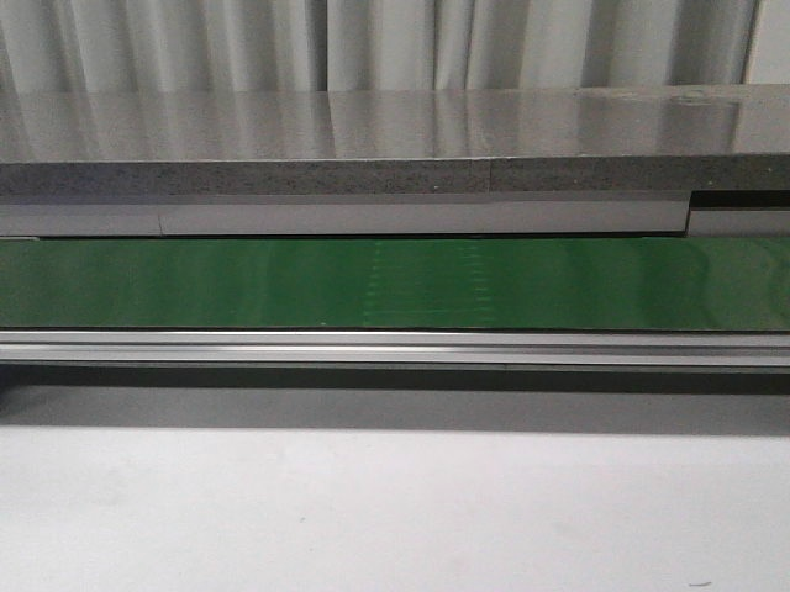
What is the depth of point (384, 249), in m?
0.472
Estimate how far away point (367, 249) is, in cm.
47.2
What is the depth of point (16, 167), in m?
0.664
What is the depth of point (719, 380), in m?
0.418
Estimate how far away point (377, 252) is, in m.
0.468
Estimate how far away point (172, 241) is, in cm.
48.9
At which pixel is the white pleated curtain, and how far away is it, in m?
(47, 46), 1.270 m
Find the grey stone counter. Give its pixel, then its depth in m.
(732, 138), 1.208 m
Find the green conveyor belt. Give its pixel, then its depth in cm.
(631, 284), 40.4 cm
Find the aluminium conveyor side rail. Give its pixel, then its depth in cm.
(311, 348), 36.7 cm
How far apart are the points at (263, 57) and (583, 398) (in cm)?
111.9
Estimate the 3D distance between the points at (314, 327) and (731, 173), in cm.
50.5
